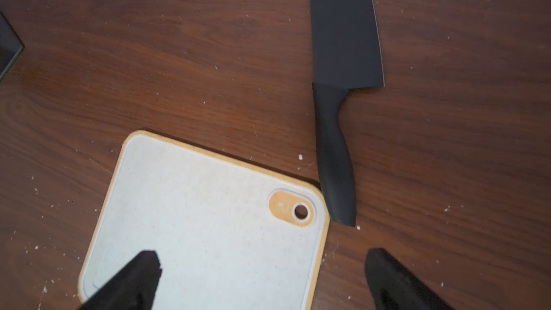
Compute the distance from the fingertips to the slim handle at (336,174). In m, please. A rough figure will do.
0.12 m.
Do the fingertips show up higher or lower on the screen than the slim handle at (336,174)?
Lower.
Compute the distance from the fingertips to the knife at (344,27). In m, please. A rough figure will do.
0.23 m.
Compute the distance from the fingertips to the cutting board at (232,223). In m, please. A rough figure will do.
0.13 m.
